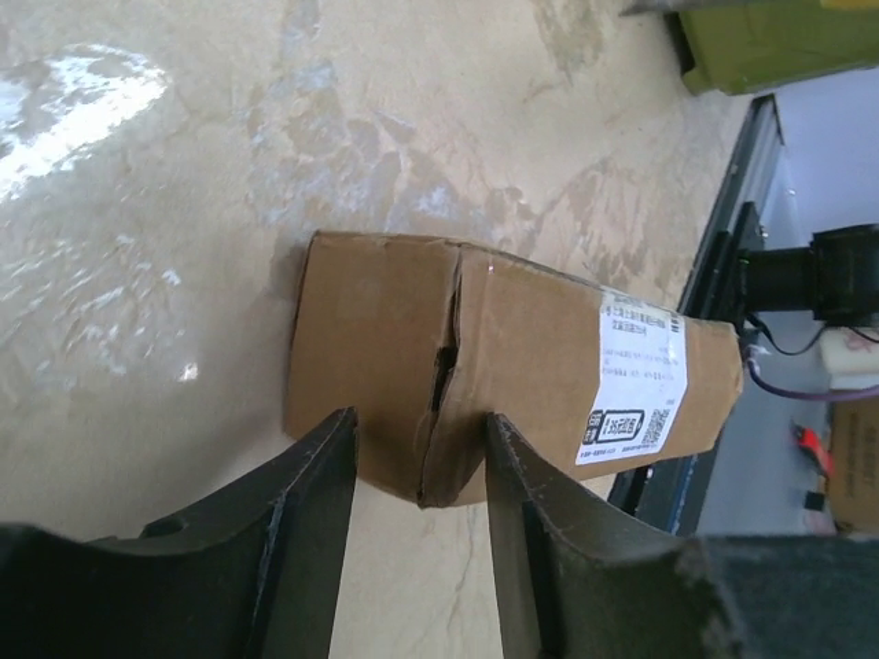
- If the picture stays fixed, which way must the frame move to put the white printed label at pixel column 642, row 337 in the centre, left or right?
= right
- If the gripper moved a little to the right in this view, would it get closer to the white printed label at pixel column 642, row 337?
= yes
